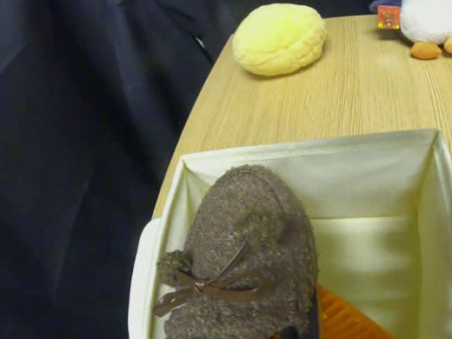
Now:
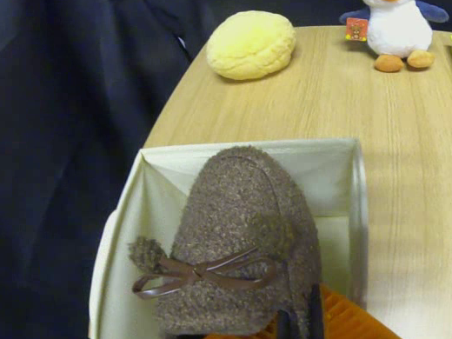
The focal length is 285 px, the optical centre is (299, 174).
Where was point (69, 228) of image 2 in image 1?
[99, 240]
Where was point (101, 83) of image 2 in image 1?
[120, 90]
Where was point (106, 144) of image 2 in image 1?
[131, 154]
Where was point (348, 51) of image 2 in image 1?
[381, 40]
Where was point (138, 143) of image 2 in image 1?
[168, 150]
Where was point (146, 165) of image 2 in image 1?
[188, 172]
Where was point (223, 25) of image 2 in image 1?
[247, 20]
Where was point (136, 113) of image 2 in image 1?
[160, 118]
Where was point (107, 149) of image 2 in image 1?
[133, 159]
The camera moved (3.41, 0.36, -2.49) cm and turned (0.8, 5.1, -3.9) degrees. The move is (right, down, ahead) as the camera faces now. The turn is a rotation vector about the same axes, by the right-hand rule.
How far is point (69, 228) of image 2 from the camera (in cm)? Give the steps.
In image 1: (99, 240)
Lens distortion: too large to triangulate
Depth ≈ 61.5 cm
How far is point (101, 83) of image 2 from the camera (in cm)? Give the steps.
In image 1: (120, 90)
Lens distortion: too large to triangulate
Depth ≈ 72.5 cm
